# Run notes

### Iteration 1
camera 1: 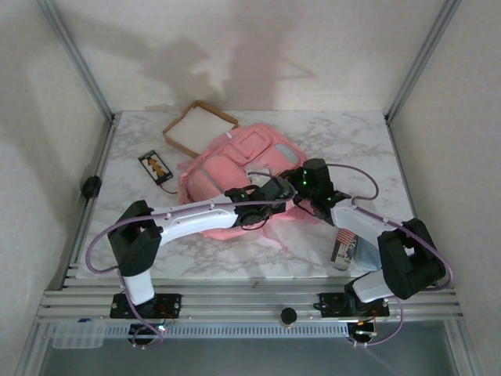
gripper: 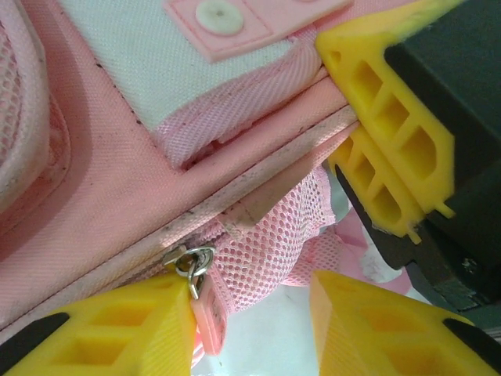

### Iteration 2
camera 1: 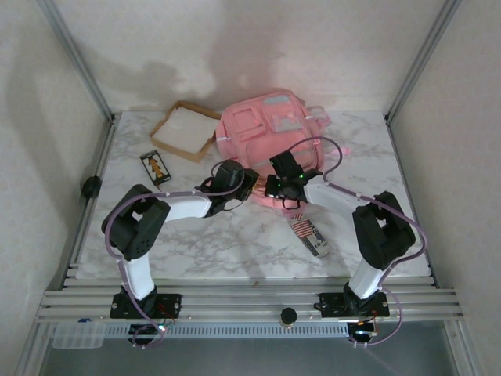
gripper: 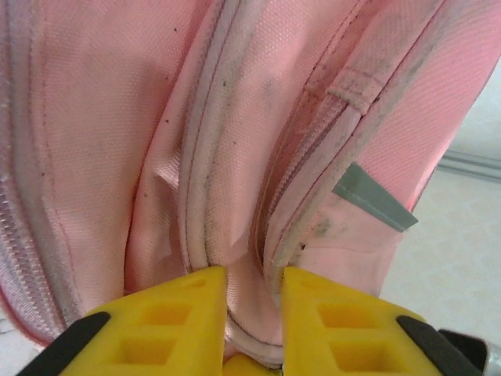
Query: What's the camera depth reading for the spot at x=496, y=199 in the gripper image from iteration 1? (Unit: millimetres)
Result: 53 mm.
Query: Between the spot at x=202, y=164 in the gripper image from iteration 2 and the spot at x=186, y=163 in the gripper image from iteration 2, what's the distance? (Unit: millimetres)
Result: 4 mm.
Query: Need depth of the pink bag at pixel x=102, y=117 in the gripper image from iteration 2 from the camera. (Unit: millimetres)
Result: 75 mm.
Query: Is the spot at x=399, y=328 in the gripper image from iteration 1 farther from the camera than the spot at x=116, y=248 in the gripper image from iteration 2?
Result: No.
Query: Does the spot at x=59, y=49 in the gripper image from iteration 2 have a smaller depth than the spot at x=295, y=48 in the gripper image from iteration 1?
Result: Yes.
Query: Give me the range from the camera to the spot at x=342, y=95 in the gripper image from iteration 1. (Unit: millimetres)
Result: 84 mm.
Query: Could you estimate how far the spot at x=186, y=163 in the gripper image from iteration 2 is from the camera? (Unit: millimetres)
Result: 79 mm.
